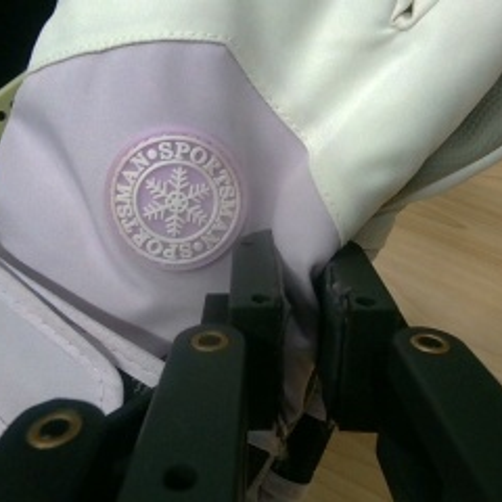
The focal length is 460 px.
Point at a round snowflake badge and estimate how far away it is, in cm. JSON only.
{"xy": [176, 203], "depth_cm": 9.8}
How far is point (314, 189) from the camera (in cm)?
9.6
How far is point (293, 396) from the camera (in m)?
0.09
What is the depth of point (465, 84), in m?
0.08
